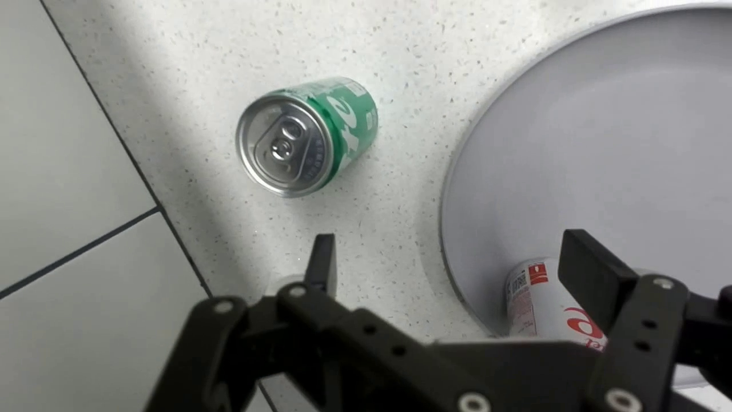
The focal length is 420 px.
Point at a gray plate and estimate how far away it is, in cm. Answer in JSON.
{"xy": [589, 143], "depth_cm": 27.3}
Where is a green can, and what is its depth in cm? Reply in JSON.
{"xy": [309, 137], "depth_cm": 21.0}
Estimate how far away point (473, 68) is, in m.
0.28
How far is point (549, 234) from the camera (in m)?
0.30
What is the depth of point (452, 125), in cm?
29.3
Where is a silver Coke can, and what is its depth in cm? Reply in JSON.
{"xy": [549, 305], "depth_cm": 25.4}
